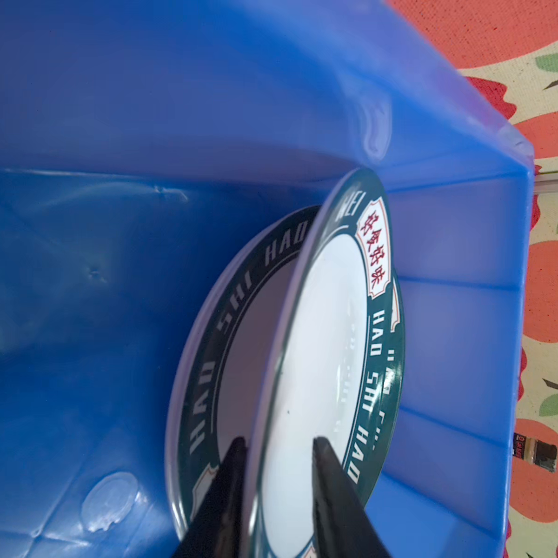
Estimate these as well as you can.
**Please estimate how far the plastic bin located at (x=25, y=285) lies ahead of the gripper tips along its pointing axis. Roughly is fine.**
22mm

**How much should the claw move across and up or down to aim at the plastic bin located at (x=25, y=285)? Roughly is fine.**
76mm left; 43mm up

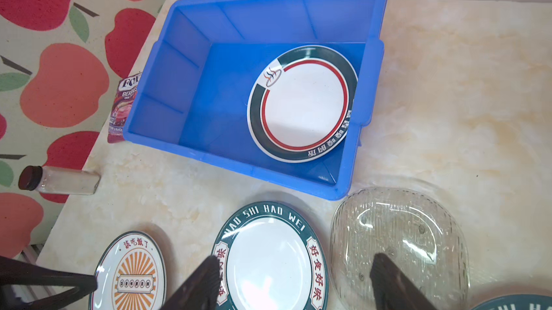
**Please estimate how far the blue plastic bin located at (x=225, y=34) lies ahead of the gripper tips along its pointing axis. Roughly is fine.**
405mm

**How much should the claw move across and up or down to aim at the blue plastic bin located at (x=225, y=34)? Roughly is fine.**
130mm left; 72mm up

